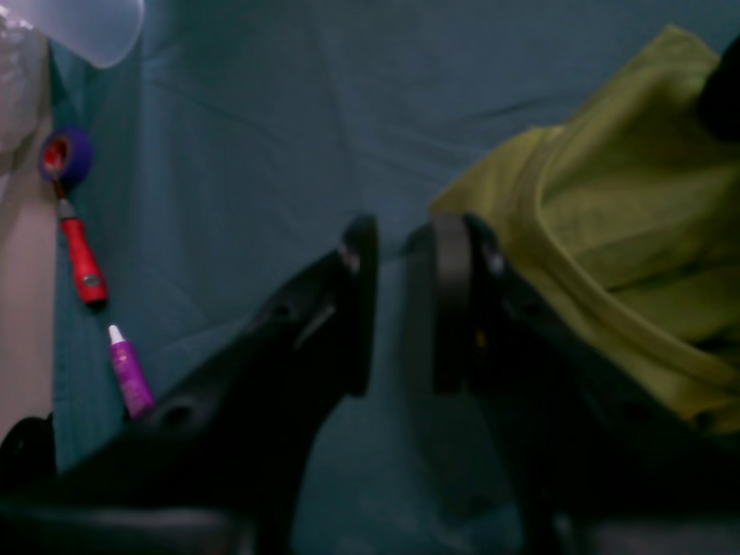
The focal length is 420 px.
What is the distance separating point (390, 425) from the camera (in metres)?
0.25

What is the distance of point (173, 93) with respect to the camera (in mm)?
382

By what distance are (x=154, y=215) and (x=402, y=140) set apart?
227 millimetres

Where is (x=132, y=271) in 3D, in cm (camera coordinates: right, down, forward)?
(-19.7, -0.5, 37.5)

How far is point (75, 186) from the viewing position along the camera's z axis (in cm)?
43.1

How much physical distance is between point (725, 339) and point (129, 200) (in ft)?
1.41

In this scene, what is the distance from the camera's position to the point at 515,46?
240 millimetres

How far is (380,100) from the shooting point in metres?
0.28

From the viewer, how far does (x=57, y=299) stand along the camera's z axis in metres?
0.40

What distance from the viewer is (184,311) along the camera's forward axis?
33.9 centimetres

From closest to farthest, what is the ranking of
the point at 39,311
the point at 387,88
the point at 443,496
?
the point at 443,496 < the point at 387,88 < the point at 39,311

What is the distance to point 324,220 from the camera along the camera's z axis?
0.948 feet

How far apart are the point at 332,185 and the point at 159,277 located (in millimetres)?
171

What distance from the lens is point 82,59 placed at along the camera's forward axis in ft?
1.50

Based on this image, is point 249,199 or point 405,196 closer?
point 405,196

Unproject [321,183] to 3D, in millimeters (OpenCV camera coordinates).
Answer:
(-32, -65, 294)

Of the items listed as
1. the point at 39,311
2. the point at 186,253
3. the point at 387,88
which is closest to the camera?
the point at 387,88

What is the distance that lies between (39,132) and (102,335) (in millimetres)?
252

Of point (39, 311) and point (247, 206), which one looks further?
point (39, 311)

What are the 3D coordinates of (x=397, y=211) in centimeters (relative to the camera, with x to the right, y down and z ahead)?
(1.8, -4.1, 26.3)

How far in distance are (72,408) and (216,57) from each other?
0.31m

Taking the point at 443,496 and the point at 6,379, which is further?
the point at 6,379

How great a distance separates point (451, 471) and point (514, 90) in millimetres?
219
